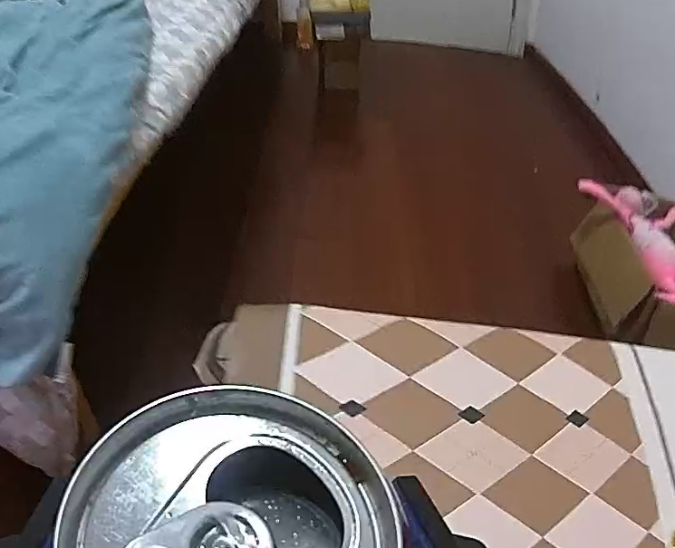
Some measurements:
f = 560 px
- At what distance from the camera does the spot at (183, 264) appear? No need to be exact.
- That's 112 cm.
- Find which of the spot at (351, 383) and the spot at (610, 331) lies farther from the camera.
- That's the spot at (610, 331).
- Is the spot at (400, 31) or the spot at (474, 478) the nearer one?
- Pretty sure it's the spot at (474, 478).
